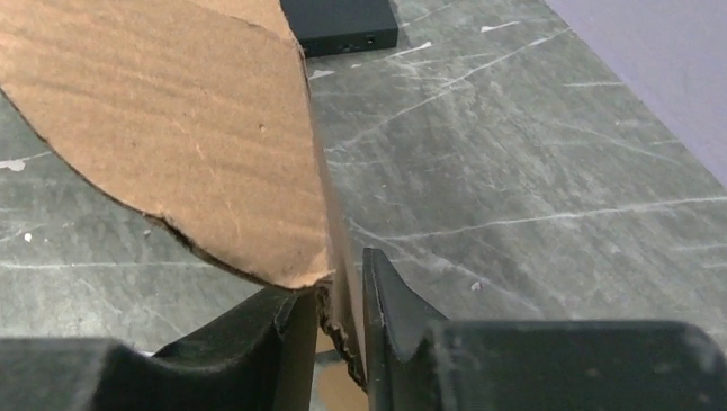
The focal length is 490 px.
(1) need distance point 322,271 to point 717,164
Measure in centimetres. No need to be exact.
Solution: 46 centimeters
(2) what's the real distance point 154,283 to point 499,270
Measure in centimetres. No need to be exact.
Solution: 27 centimeters
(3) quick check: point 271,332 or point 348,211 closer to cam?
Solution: point 271,332
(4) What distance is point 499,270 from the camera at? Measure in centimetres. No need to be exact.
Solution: 38 centimeters
